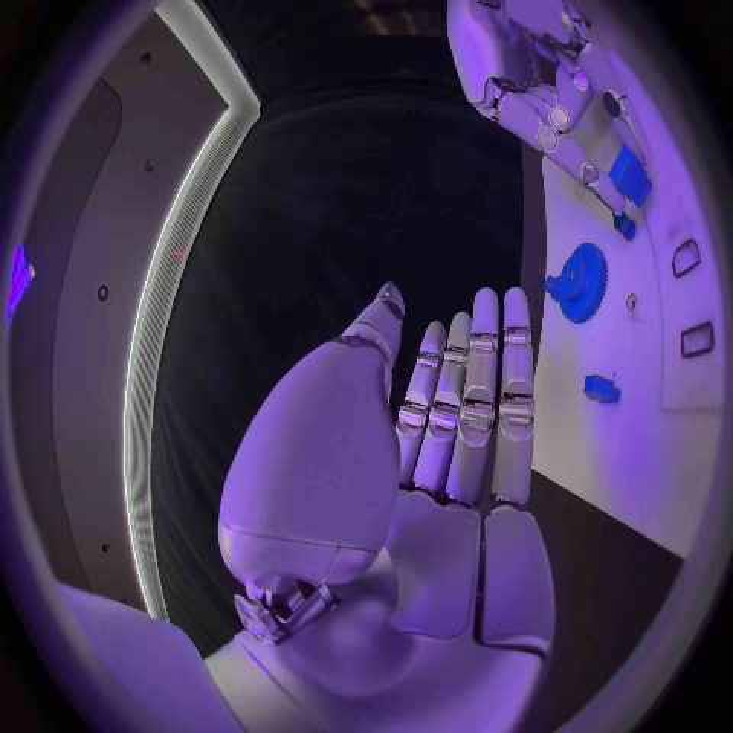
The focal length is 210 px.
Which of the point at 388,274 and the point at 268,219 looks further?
the point at 268,219

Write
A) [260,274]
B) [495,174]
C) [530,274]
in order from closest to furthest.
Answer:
[530,274] → [495,174] → [260,274]

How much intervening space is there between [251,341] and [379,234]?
0.508 metres

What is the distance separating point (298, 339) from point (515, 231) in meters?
0.708

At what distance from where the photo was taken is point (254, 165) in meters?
0.813

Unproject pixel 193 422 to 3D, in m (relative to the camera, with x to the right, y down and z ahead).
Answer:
(-0.754, 0.190, 0.677)

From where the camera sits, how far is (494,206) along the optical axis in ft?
1.635

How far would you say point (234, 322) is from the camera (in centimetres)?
67.7

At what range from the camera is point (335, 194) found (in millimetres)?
637

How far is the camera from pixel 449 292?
0.517 m

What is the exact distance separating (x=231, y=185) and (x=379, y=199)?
3.093ft

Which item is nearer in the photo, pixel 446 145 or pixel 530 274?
pixel 530 274

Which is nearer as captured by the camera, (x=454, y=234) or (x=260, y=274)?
(x=454, y=234)

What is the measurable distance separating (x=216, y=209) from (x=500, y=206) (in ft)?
4.475

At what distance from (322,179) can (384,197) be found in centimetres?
27.4

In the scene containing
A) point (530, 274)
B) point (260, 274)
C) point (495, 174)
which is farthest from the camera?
point (260, 274)

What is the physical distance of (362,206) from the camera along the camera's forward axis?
60.4 centimetres

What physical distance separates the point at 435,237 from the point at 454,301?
0.540ft

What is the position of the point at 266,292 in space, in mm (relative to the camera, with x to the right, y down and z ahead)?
(-364, -207, 655)

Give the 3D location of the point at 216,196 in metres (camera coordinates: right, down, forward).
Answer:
(-0.939, -0.828, 0.885)

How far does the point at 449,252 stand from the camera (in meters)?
0.524

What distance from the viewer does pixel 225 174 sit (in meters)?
0.901

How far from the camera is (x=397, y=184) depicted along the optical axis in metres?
0.584
